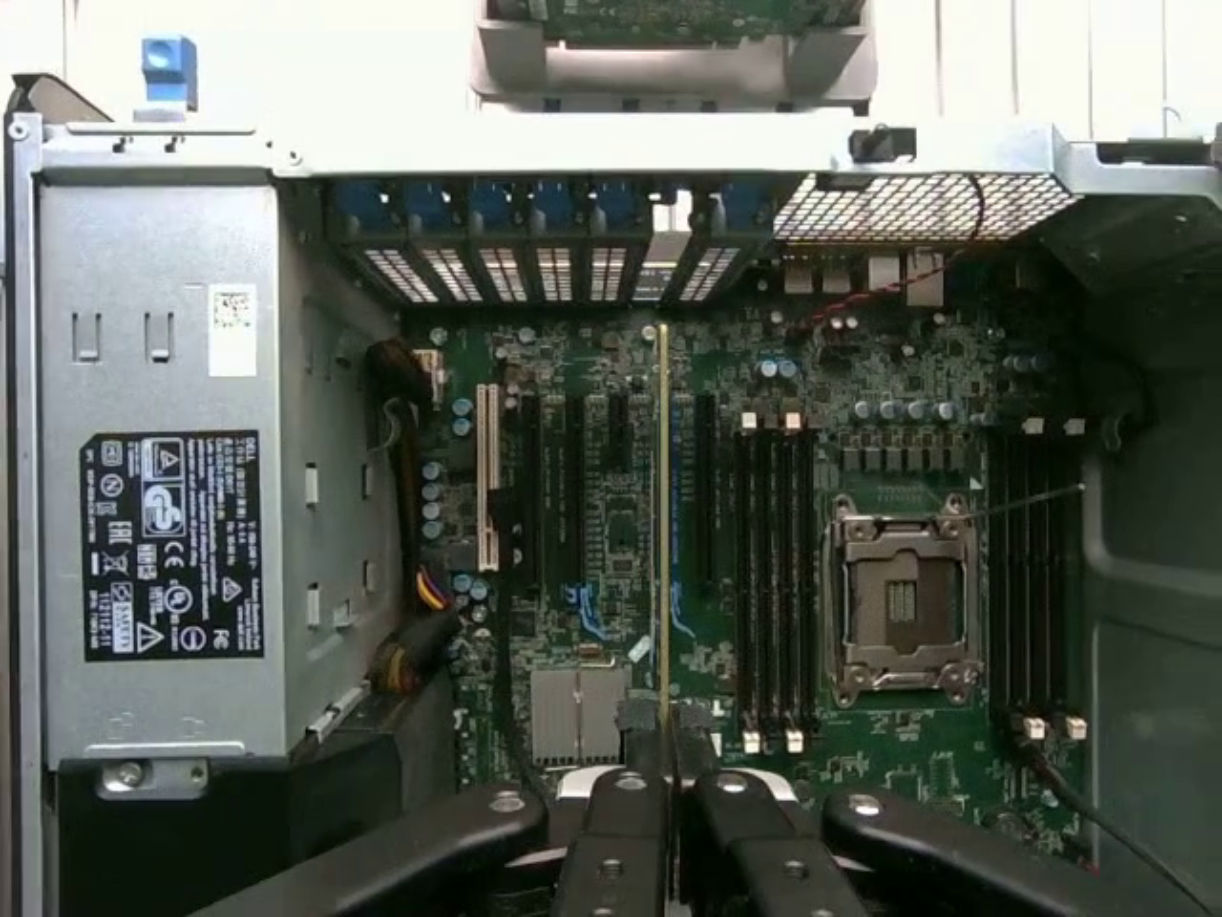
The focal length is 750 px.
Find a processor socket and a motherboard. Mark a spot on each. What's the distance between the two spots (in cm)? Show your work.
Processor socket: pixel (902, 610), depth ≈ 36.2 cm
Motherboard: pixel (804, 539), depth ≈ 36.0 cm
Offset across the image ≈ 5.9 cm
Depth offset = 36.2 - 36.0 = 0.2 cm
Straight-line distance = √(offset across the image² + depth offset²) = √(5.9² + 0.2²) = 5.9 cm
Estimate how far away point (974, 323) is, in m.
0.37
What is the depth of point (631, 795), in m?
0.10
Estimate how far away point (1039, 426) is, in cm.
34.7
